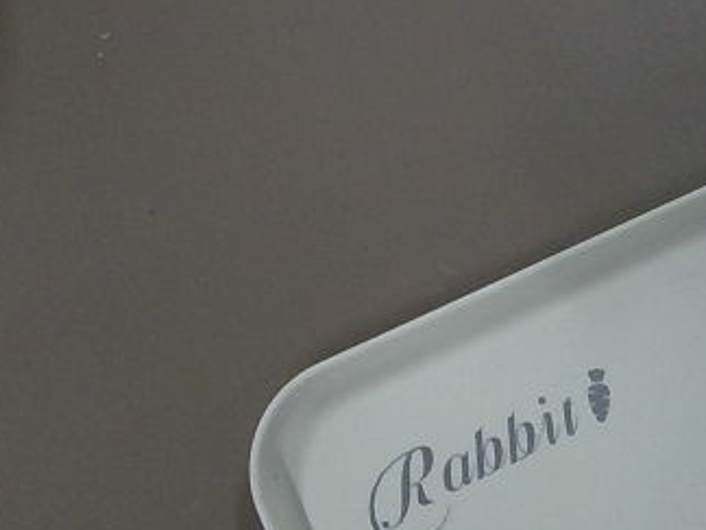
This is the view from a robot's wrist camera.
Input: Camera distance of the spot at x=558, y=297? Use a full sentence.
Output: The camera sees the spot at x=558, y=297 at a depth of 33.0 cm.
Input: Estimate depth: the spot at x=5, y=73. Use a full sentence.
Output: The distance between the camera and the spot at x=5, y=73 comes out to 37.4 cm.
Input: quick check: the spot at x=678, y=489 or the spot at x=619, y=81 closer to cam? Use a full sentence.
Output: Looking at the spot at x=678, y=489 and the spot at x=619, y=81, what sits nearer the lens is the spot at x=678, y=489.
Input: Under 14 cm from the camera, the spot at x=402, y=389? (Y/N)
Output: N
